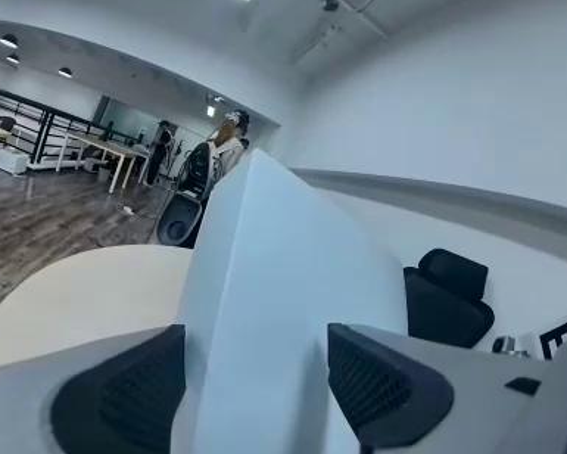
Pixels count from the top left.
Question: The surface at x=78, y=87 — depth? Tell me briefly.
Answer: Depth: 3.20m.

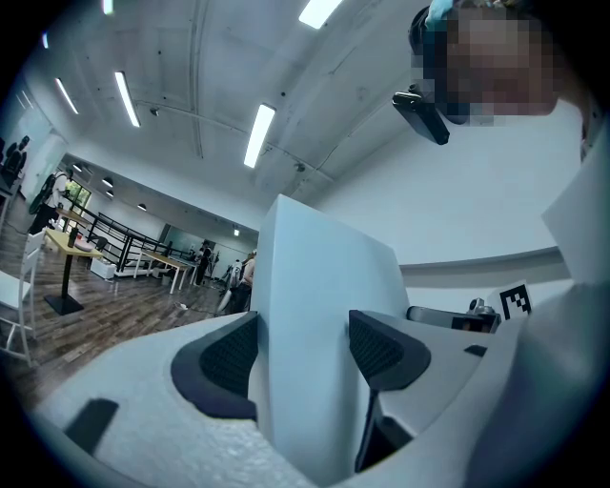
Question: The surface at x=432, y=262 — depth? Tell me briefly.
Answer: Depth: 0.79m.

